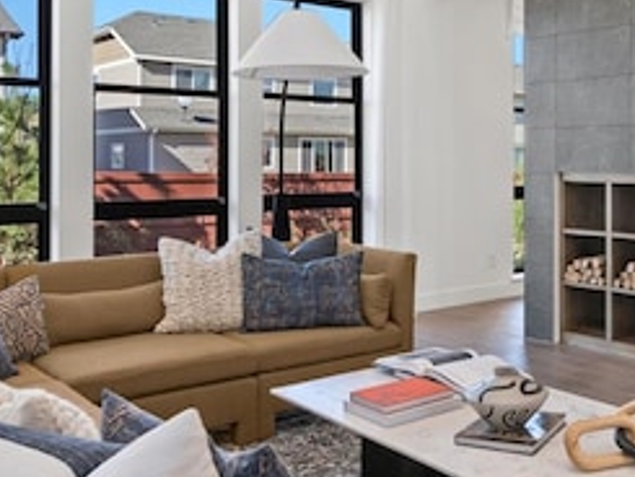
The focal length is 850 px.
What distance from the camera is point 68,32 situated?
201 inches

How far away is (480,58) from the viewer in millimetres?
6409

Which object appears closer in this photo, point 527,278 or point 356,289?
point 356,289

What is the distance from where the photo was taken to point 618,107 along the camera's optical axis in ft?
14.8

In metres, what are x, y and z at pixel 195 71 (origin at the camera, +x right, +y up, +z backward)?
(-0.73, 1.07, -5.60)

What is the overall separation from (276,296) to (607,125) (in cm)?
212

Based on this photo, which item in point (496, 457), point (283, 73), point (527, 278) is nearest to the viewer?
point (496, 457)

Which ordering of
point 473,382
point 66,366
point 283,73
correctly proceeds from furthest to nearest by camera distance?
point 283,73 → point 66,366 → point 473,382

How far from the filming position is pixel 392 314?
13.1ft

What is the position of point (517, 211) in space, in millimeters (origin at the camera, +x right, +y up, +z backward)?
(1669, 222, -6972)

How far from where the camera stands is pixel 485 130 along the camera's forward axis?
648 centimetres

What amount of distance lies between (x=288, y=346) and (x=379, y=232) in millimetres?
2519

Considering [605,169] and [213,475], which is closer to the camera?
[213,475]

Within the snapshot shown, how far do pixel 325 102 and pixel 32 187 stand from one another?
1913 millimetres

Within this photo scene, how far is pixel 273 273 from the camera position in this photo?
3.87 meters

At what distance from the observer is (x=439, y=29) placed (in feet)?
20.3

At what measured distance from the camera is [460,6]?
247 inches

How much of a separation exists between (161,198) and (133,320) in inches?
68.9

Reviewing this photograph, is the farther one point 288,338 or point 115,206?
point 115,206

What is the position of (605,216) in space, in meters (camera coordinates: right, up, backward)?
(1.70, 0.12, -4.83)

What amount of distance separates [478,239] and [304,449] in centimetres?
343

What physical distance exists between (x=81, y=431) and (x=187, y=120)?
4126mm

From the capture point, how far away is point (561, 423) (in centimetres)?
228
